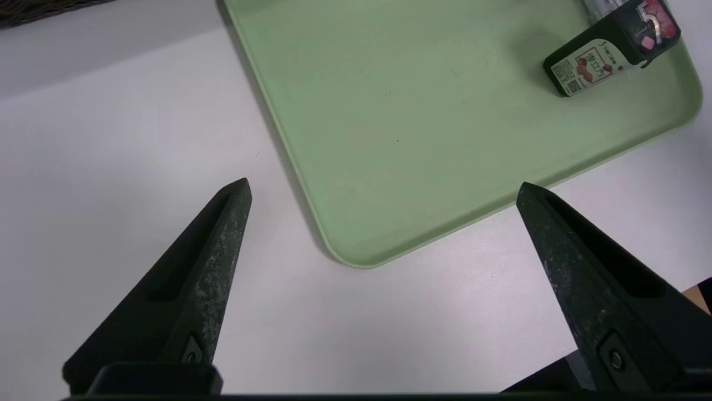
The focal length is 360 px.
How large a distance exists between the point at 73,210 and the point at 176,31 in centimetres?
15.8

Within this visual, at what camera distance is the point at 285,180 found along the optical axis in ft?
0.939

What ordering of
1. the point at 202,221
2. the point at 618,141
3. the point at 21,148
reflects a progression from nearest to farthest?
the point at 202,221 → the point at 21,148 → the point at 618,141

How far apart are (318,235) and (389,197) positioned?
66 millimetres

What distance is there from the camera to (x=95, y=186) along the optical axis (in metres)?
0.266

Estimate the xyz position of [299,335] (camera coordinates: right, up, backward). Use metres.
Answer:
(-0.044, -0.103, -0.280)

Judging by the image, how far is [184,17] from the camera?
284mm

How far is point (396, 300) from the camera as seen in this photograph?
0.292 meters

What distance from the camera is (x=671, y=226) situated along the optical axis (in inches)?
13.08

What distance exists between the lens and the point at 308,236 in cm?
28.6

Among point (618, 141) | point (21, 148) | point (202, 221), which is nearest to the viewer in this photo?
point (202, 221)

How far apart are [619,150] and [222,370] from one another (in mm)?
391

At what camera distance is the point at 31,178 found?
261 mm

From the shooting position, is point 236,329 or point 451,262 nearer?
point 236,329

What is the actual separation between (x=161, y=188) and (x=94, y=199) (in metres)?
0.048

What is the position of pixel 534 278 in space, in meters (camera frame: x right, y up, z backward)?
(0.156, -0.065, -0.310)

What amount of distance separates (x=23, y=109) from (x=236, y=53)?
16.1cm

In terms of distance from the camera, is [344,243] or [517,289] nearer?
[344,243]

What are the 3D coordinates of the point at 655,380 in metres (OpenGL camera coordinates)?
(0.056, -0.033, -0.067)

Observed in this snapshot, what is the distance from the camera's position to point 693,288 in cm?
33.7

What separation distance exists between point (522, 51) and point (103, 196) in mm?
367

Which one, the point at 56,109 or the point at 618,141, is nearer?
the point at 56,109

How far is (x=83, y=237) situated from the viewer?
263 mm
